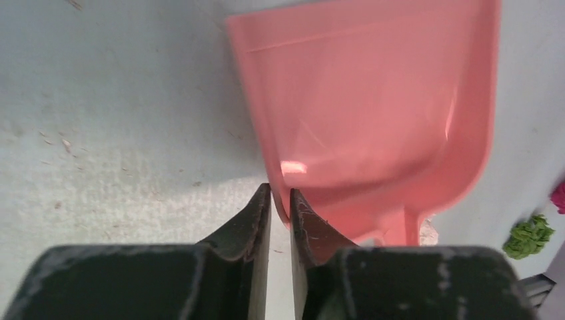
1. the camera and the spot at (107,19) less than 24 centimeters apart? True or false?
true
2. the camera and the spot at (110,159) less than 7.6 centimeters apart? True or false?
false
3. the camera and the spot at (309,125) less than 8 centimeters apart? True or false?
false
4. the camera and the spot at (532,89) less than 60 centimeters apart? True or false?
true
5. the camera and the spot at (250,221) less than 4 centimeters apart? True or false?
false
